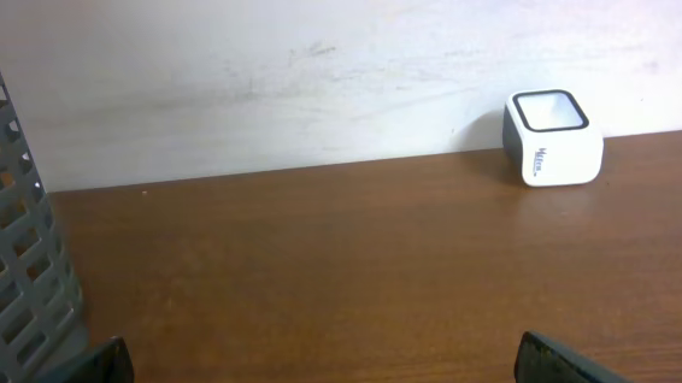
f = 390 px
Relative to the end effector, the grey basket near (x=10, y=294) falls on the left.
Looking down the gripper's axis, the fingertips are behind the grey basket by 0.141 meters.
